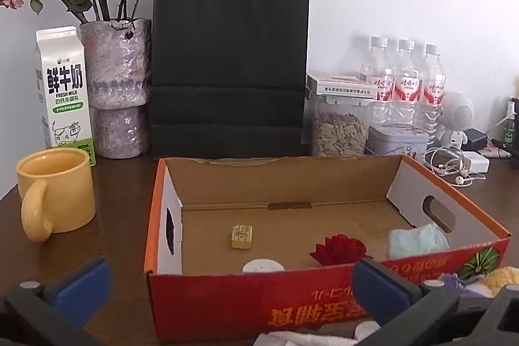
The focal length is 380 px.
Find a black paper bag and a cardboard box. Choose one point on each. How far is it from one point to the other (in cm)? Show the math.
Black paper bag: at (230, 32), depth ≈ 58.0 cm
Cardboard box: at (297, 201), depth ≈ 49.4 cm
Gap across the image ≈ 27.7 cm
Depth gap = 58.0 − 49.4 = 8.6 cm
Distance = √(gap across the image² + depth gap²) = √(27.7² + 8.6²) = 29.0 cm
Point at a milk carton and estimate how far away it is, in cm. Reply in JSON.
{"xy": [61, 55], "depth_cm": 52.3}
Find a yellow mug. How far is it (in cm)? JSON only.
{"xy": [55, 185], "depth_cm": 39.0}
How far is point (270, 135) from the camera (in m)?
0.634
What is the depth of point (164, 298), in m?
0.251
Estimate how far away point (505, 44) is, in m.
0.683
